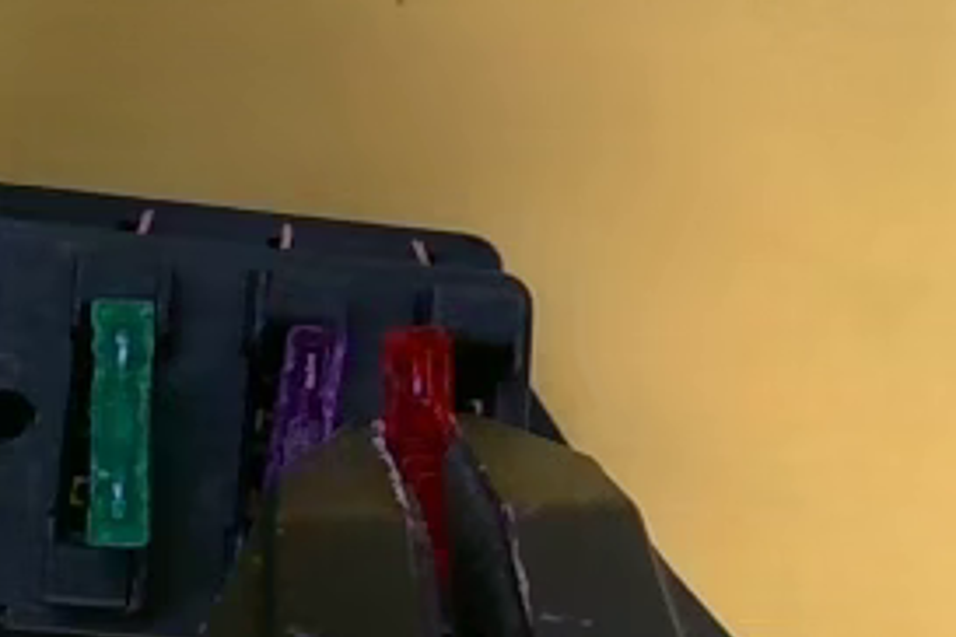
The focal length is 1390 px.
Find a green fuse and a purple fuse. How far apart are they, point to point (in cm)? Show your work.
Green fuse: at (120, 509), depth ~ 11.6 cm
Purple fuse: at (299, 404), depth ~ 12.3 cm
Difference across the image ~ 1.7 cm
Depth difference = 12.3 - 11.6 = 0.7 cm
Straight-line distance = sqrt(difference across the image**2 + depth difference**2) = sqrt(1.7**2 + 0.7**2) = 1.8 cm
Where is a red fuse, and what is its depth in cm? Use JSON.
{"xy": [414, 362], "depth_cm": 10.8}
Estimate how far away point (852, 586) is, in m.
0.149
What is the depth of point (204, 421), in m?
0.123
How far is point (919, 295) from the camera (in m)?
0.156
